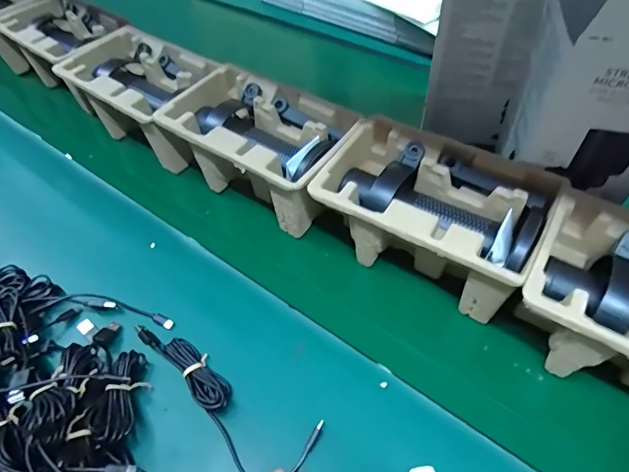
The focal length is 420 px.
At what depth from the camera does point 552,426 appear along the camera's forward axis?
402mm

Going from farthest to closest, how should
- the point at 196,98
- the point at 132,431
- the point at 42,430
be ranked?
the point at 196,98
the point at 132,431
the point at 42,430

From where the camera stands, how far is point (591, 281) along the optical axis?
0.37 m

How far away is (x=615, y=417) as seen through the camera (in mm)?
388

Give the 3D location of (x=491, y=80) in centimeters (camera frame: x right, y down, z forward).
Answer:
(22.4, -19.8, 53.1)

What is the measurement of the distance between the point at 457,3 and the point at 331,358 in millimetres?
416

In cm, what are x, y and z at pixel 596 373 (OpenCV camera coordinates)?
(27.2, 13.3, 40.3)

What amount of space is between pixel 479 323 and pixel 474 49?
1.048 feet

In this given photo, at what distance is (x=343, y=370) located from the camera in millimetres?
422

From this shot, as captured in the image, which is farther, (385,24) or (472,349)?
(385,24)

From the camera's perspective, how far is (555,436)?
0.40 metres

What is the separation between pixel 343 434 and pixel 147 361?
212 mm

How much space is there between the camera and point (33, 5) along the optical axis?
0.76 metres

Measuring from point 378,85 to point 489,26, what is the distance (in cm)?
197.6

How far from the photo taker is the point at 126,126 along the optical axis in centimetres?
65.2

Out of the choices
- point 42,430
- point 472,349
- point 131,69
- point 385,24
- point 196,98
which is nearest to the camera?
point 42,430

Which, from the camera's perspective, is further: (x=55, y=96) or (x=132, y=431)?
(x=55, y=96)

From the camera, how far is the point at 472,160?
1.496 ft

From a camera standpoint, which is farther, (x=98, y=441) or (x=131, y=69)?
(x=131, y=69)

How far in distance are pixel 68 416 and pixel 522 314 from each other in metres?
0.43

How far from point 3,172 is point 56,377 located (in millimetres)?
469

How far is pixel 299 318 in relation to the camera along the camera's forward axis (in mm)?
459

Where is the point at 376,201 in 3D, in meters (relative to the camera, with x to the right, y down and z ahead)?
(0.066, -0.036, 0.442)
